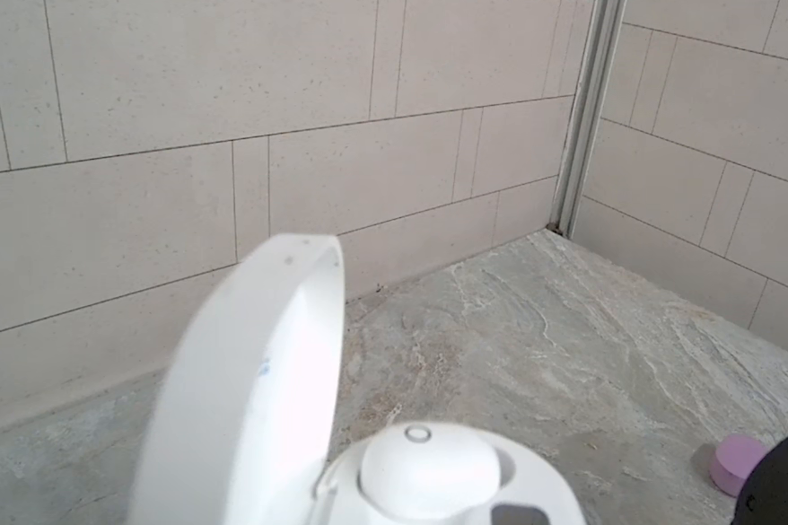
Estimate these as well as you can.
**If a pointer landed on the smooth white earbud at (429,468) when it was meant for the lid, which direction would correct it, right or left?**
left

**Would nudging the camera rightward bring the lid closer to the middle of the view?**
no

